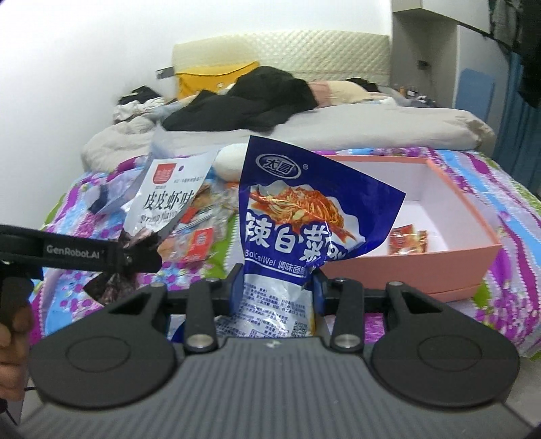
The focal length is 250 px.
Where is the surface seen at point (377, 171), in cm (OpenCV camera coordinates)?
(23.1, -8.4, 53.1)

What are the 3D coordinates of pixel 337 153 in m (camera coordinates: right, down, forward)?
(0.177, -0.158, 0.686)

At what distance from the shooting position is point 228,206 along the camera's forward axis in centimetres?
56.7

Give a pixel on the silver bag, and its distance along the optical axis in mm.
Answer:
(166, 199), 226 mm

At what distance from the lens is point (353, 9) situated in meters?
1.538

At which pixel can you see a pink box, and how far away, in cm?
(413, 263), 27.3 cm

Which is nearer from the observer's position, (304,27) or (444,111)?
(444,111)

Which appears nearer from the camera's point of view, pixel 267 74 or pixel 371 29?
pixel 267 74

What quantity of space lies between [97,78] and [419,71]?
2.680 meters

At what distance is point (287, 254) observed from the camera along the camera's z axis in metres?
0.135

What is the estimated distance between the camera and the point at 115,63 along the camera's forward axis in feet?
4.961

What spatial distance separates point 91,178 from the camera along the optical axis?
74.2cm

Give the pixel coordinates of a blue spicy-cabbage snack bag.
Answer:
(298, 216)

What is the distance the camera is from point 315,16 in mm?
1594

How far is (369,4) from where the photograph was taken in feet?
4.917

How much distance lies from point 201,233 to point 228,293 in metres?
0.432

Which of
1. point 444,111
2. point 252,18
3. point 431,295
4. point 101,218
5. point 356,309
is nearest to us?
point 356,309

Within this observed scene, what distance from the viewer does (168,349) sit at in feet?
0.163

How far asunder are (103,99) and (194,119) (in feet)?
4.079

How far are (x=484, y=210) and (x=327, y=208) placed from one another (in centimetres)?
57.6
